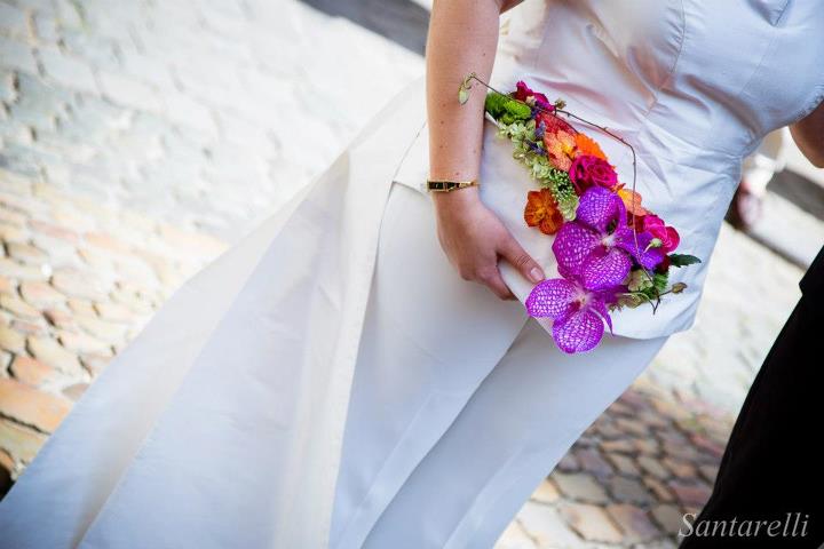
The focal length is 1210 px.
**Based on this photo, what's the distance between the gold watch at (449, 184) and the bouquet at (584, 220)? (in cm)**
Somewhere around 15.5 centimetres.

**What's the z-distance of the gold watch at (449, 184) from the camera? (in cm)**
Its depth is about 133.7 centimetres.

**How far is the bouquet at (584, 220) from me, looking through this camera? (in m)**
Depth: 1.291 metres.

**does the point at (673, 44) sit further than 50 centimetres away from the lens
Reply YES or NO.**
YES

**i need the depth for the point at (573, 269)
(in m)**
1.290 metres, roughly.

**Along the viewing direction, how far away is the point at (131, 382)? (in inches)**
About 66.9 inches.

